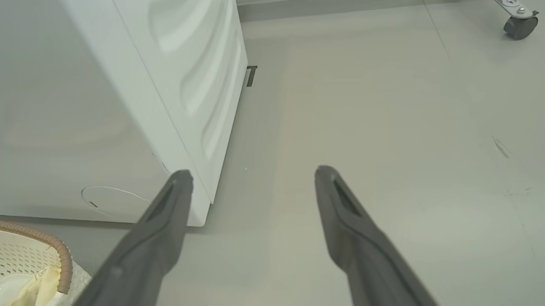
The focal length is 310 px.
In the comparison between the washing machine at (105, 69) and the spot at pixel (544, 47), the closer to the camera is the washing machine at (105, 69).
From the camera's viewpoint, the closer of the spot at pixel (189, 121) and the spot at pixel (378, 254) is the spot at pixel (378, 254).
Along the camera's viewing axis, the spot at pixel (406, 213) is 0.475 m out.
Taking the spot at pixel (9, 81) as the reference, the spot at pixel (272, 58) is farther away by 0.522 m.
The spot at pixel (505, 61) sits 0.660 m from the camera.
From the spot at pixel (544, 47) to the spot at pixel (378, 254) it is 0.859 m.
